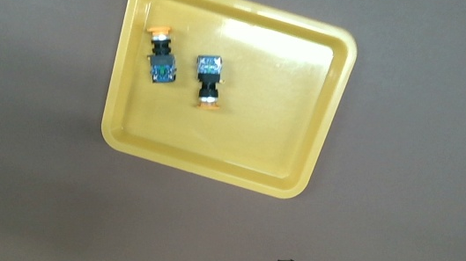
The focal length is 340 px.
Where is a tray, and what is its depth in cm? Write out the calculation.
Location: (268, 125)
Edges: (115, 56), (332, 119)
Span in the image = √((332 - 115)² + (119 - 56)²) = 226 px
Actual span ≈ 33.2 cm
Distance = focal length × actual span / span in the image = 340 × 33.2 / 226 = 49.9 cm
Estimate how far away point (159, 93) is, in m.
0.538
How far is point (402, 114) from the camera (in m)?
0.511
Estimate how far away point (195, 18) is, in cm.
50.6
